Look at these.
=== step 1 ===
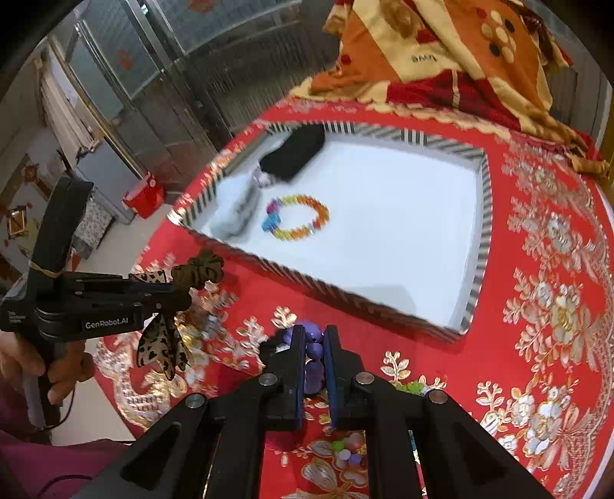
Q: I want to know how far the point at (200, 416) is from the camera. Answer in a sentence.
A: The point at (200, 416) sits about 5.4 cm away.
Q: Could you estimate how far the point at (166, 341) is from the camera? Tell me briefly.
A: 17.0 cm, roughly.
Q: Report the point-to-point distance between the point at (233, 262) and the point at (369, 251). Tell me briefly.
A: Roughly 14.7 cm in a straight line.
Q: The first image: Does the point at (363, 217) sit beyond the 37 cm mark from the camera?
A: no
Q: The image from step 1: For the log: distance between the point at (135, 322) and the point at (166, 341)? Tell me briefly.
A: Just about 5.1 cm.
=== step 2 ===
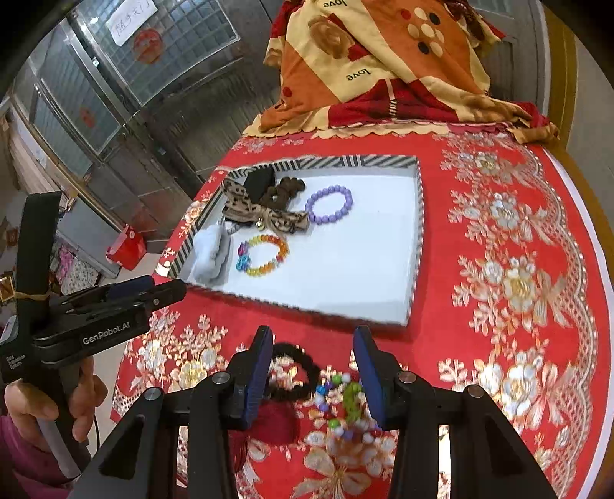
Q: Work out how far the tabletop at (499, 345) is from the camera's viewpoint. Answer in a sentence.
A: The depth is 16.5 cm.
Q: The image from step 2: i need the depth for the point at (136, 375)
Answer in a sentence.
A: It's roughly 28.5 cm from the lens.
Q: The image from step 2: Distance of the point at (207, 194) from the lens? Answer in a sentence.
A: It's 44.5 cm away.
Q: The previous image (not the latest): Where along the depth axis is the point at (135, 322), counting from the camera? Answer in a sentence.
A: The camera is 12.6 cm from the point at (135, 322).
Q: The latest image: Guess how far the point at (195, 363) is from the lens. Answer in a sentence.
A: The depth is 26.3 cm.
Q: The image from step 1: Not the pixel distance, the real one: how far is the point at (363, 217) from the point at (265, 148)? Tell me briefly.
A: Just about 22.7 cm.
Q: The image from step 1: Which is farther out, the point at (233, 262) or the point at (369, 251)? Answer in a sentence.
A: The point at (233, 262) is more distant.
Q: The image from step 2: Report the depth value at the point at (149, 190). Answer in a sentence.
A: That's 127.4 cm.
